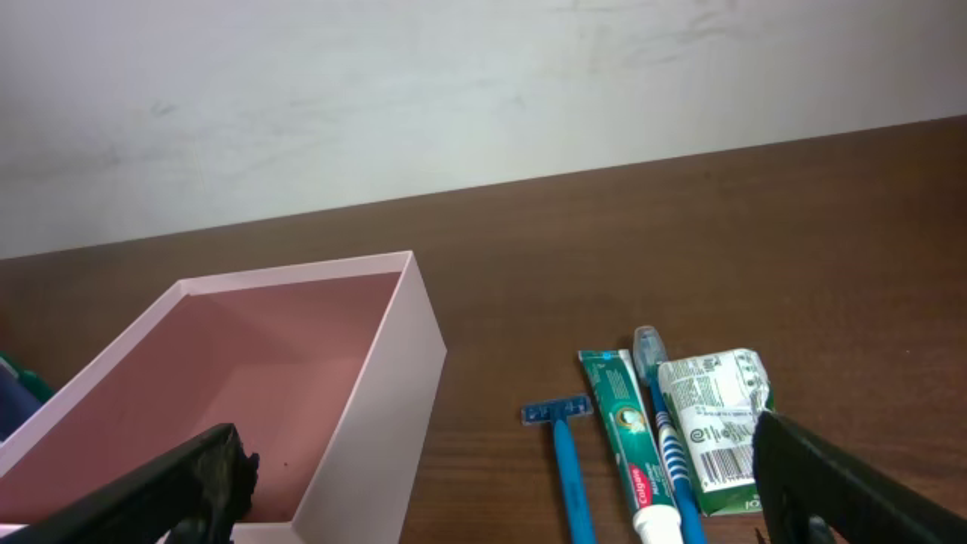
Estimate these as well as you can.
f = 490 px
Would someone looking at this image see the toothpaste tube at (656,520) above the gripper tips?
no
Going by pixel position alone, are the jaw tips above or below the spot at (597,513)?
above
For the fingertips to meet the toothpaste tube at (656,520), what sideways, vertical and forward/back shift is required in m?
right 0.079 m, down 0.123 m, forward 0.082 m
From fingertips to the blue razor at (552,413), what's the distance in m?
about 0.212 m
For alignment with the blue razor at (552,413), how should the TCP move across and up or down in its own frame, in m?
right 0.043 m, down 0.130 m
